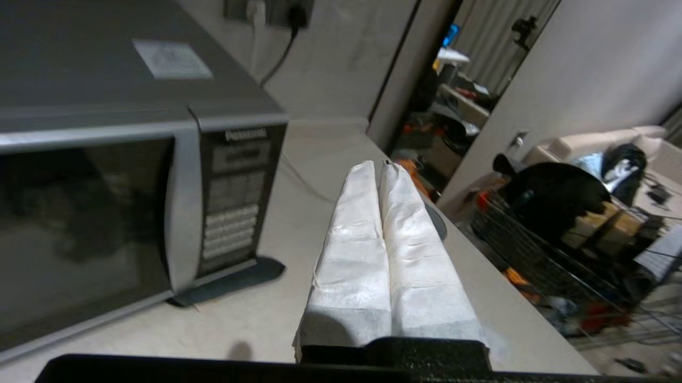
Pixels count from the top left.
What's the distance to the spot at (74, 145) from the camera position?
25.3 centimeters
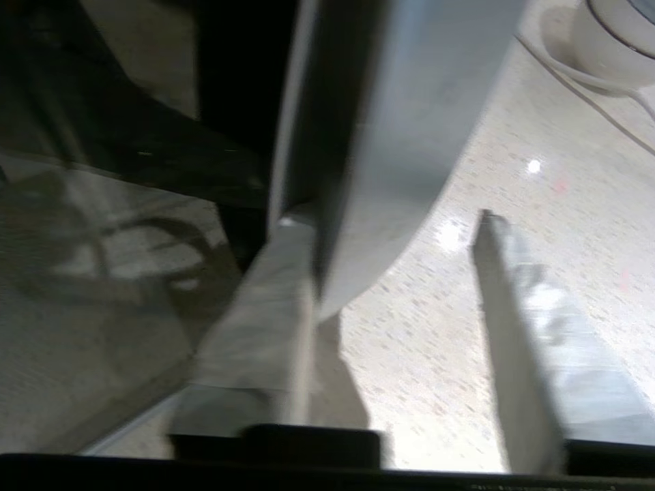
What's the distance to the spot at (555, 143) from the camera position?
35.8 centimeters
